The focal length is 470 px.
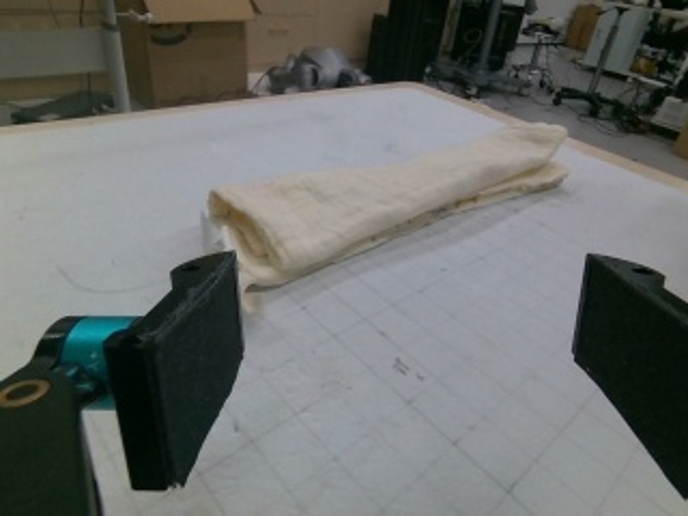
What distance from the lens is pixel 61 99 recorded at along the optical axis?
214.8 cm

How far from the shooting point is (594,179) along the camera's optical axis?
42.2 cm

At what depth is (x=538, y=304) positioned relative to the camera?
0.832 ft

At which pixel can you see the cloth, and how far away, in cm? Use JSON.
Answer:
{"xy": [381, 198], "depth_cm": 29.1}

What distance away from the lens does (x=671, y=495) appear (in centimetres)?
16.6

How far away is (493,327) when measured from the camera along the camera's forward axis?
0.768 feet

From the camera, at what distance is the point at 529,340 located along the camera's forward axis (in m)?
0.229

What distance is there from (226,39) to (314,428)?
2.495m

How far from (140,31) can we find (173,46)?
5.59 inches

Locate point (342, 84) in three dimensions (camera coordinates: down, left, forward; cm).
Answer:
(-92.3, 0.2, 248.8)

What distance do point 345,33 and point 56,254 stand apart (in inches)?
129.64

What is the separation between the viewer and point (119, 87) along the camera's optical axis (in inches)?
70.44

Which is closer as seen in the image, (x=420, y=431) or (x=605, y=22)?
(x=420, y=431)

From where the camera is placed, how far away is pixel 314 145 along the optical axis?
0.414 m

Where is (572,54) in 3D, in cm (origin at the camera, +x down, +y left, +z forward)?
(-184.1, -207.7, 411.6)

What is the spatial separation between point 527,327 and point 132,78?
2.530m

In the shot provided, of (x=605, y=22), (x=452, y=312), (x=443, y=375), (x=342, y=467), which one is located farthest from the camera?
(x=605, y=22)

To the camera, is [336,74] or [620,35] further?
[620,35]
